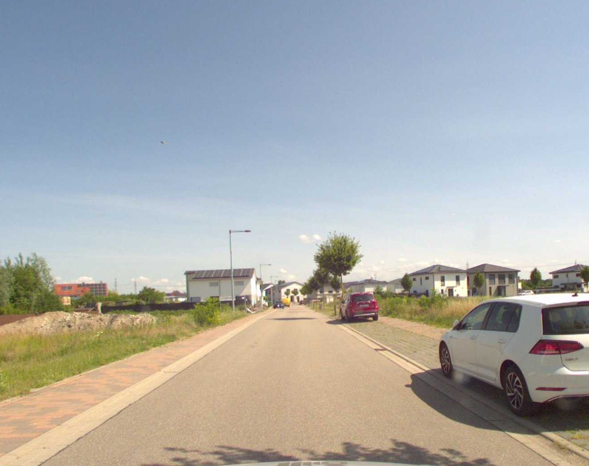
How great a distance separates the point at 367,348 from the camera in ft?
40.3

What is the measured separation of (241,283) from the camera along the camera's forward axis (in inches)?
3069

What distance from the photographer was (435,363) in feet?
30.1

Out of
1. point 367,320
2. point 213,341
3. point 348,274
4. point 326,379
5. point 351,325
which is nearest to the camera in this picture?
point 326,379

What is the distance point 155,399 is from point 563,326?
18.7 feet

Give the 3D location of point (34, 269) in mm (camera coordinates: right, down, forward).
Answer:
(-36605, 5177, 62704)

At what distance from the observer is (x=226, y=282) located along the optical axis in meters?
77.9

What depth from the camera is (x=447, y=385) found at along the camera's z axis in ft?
23.2

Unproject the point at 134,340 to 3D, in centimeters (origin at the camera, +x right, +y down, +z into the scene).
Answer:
(-605, 401, 1641)

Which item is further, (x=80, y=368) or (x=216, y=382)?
(x=80, y=368)

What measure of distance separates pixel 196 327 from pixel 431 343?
13.1 m

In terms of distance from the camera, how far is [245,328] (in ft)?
72.4

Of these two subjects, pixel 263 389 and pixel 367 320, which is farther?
pixel 367 320

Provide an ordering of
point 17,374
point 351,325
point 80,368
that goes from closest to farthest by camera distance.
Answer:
1. point 17,374
2. point 80,368
3. point 351,325

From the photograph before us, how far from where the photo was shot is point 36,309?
5604cm

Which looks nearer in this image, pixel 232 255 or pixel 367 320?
pixel 367 320

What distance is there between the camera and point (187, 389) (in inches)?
279

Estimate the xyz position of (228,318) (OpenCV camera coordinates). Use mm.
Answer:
(-4099, 5315, 27263)

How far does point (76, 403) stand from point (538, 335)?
21.2 ft

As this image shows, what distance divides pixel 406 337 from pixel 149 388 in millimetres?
9668

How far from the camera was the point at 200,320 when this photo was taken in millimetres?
23096

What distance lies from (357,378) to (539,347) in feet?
12.2

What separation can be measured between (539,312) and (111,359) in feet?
31.8
